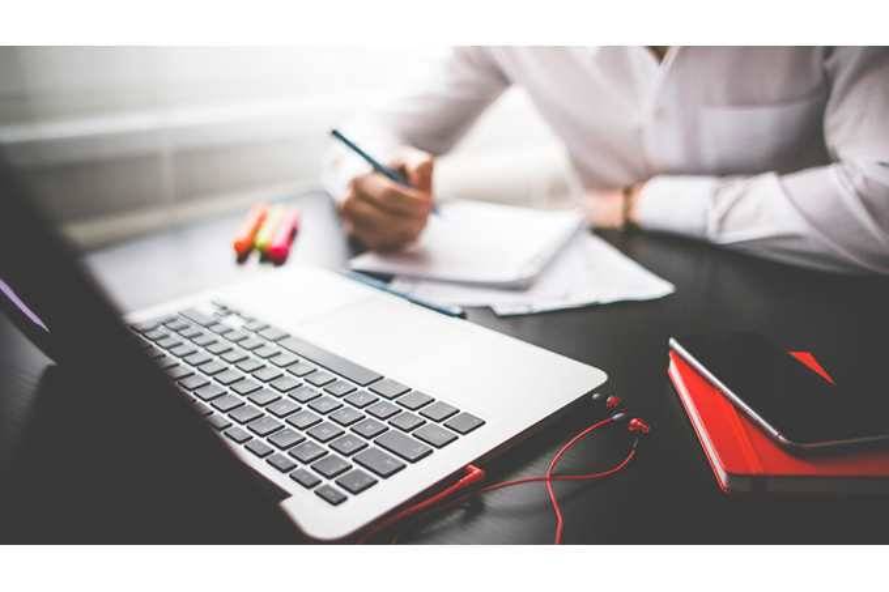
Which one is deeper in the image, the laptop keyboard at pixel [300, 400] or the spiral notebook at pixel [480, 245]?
spiral notebook
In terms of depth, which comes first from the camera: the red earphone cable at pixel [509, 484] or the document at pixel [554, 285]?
red earphone cable
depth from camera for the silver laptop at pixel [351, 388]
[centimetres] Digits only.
63.2
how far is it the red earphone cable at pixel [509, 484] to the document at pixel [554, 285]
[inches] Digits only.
11.0
